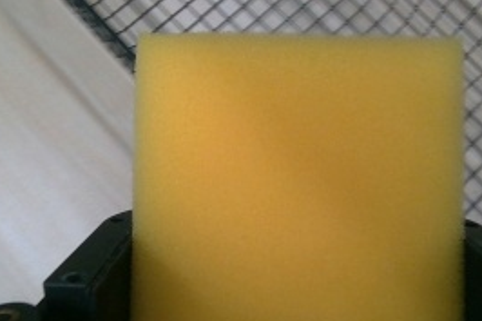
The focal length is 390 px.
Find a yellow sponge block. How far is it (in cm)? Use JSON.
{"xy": [298, 187], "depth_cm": 7.7}
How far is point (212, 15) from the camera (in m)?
0.244
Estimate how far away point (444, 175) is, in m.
0.077
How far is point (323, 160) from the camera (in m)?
0.077
